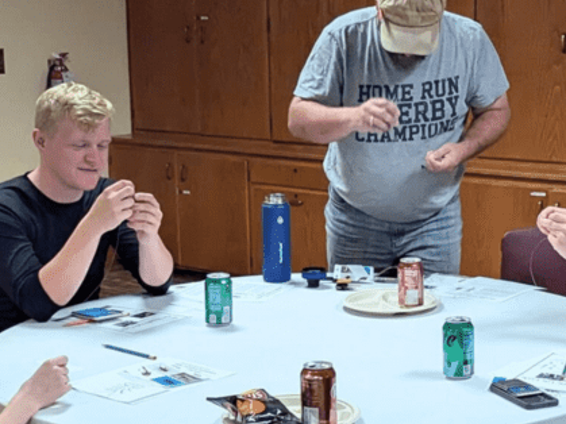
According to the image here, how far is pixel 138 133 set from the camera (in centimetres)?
712

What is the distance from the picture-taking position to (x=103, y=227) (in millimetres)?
2851

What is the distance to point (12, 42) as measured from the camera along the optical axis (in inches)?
260

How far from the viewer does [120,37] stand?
23.3ft

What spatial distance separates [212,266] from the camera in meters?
6.71

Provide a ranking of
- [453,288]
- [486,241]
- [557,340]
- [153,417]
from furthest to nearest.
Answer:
[486,241], [453,288], [557,340], [153,417]

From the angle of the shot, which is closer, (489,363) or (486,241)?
(489,363)

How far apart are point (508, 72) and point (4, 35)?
2.63m

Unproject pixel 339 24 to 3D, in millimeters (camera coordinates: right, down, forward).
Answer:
(164, -540, 3665)

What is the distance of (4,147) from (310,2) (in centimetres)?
178

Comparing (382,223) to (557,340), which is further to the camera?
(382,223)

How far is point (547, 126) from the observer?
218 inches

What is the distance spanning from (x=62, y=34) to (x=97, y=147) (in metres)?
3.90

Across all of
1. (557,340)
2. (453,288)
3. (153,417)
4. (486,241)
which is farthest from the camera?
(486,241)

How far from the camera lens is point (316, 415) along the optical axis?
7.08 ft

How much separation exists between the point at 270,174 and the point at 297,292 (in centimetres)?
318

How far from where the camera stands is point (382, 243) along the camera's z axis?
3742 mm

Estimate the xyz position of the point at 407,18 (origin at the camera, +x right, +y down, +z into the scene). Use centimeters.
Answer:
(34, -53, 347)

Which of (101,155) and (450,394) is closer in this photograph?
(450,394)

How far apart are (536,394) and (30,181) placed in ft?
4.67

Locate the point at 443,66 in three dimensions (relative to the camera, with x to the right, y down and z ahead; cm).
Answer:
(46, -42, 362)

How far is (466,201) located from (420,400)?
11.4ft

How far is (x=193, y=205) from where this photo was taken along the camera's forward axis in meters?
6.73
